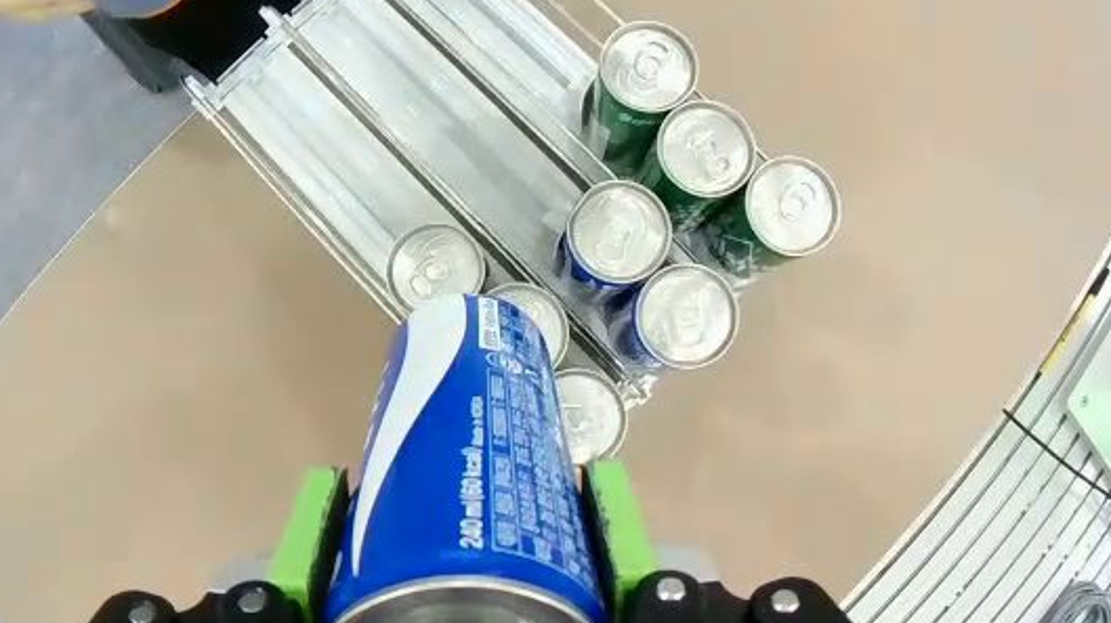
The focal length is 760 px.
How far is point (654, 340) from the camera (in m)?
0.357
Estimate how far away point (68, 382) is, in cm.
53.1
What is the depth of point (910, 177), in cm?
49.3
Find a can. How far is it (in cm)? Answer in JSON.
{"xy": [467, 615], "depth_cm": 10.2}
